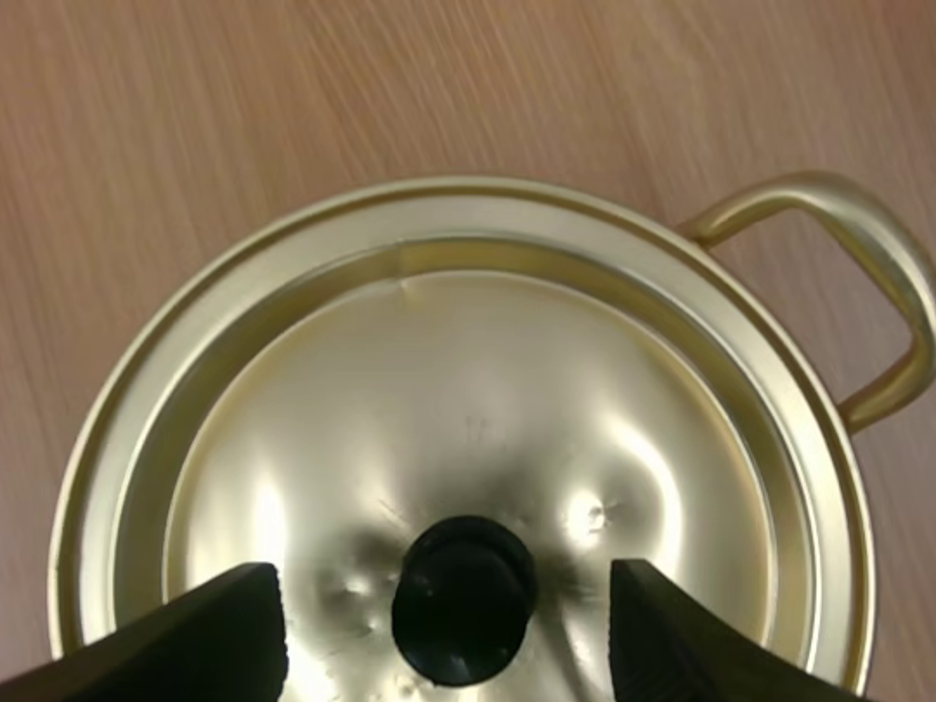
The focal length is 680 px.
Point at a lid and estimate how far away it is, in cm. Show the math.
Location: (423, 354)
Edge pixels: (61, 505), (864, 505)
Apparent size = 864 - 61 = 803 px
Physical size: about 17.0 cm
Depth = focal length * physical size / apparent size = 680 * 17.0 / 803 = 14.4 cm
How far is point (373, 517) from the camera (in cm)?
13.9
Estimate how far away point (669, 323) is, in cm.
14.1
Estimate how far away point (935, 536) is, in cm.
20.9
